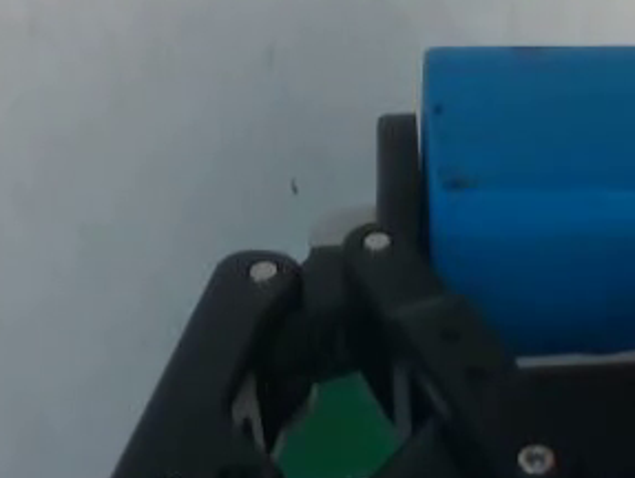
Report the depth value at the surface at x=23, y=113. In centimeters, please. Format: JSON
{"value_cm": 40.4}
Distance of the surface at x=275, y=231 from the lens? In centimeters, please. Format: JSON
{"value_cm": 42.1}
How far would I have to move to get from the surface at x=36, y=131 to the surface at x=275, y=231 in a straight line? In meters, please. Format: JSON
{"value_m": 0.076}
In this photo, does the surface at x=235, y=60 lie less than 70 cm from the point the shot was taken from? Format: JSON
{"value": true}
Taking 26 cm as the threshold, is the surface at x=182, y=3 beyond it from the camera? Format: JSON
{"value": true}
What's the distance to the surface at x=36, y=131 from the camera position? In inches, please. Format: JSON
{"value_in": 16.0}
